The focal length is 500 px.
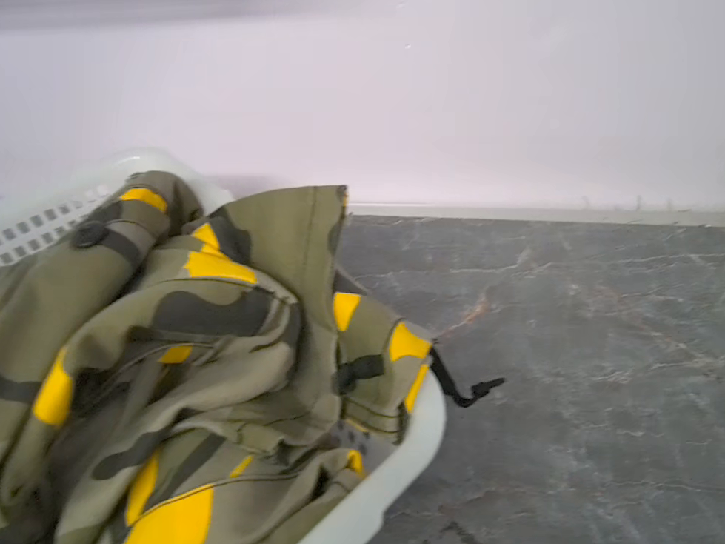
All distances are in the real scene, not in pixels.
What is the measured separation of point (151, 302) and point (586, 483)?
266 mm

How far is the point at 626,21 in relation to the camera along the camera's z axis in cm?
39.0

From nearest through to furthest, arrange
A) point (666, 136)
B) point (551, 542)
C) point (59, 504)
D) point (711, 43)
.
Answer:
point (59, 504)
point (551, 542)
point (711, 43)
point (666, 136)

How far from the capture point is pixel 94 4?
1.377 feet

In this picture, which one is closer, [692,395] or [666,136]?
[692,395]

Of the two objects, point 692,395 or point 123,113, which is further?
point 123,113

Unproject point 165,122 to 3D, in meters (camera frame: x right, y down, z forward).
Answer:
(-0.188, -0.131, 0.475)

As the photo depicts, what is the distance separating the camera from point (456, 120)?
0.442m

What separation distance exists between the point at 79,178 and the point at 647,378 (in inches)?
16.84

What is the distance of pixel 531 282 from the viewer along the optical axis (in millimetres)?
421

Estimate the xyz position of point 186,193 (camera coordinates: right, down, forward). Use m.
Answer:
(-0.118, -0.048, 0.332)

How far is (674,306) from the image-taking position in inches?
15.51

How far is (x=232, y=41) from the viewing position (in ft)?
1.388

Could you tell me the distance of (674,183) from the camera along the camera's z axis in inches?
18.11

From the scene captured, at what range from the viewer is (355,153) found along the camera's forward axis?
47.0 centimetres

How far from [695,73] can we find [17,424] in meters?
0.498

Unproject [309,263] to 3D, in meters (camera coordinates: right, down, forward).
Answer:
(-0.030, -0.004, 0.272)

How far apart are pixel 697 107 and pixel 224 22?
15.30 inches

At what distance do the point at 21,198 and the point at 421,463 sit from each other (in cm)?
32.5

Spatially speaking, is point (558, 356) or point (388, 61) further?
point (388, 61)

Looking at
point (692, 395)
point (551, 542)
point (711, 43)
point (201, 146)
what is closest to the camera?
point (551, 542)

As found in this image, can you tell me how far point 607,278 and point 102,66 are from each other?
47.1 cm

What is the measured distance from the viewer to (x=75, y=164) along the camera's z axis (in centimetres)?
52.1
